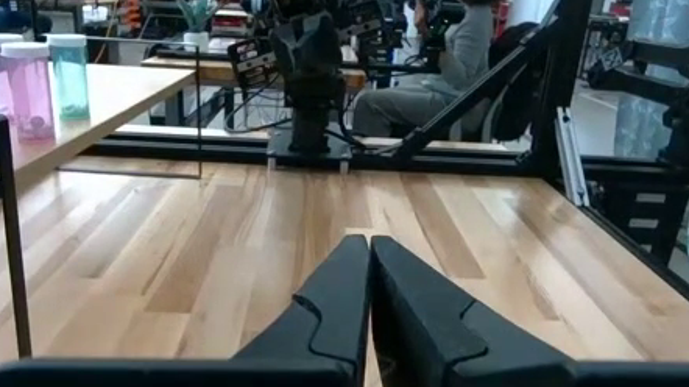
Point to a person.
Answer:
(468, 3)

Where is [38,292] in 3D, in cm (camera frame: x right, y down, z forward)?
(-25.4, 8.2, 41.2)

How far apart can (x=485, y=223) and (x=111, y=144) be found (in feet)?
1.810

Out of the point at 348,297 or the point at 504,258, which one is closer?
the point at 348,297

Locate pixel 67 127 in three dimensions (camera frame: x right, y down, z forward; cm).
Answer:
(-20.0, -4.8, 35.6)

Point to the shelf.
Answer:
[95,99]

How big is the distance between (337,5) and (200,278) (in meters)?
0.354

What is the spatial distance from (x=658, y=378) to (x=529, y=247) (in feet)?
1.808

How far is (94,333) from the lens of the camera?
37.0 cm

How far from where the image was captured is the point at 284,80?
66.5 centimetres

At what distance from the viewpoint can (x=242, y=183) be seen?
0.673 meters

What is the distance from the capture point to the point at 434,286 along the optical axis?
0.266 feet

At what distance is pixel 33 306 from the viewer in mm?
394

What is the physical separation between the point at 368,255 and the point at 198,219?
1.644 feet

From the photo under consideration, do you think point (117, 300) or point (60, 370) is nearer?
point (60, 370)

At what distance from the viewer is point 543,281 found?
0.489 meters

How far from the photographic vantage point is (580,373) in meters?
0.037

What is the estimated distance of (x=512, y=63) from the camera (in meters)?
0.711
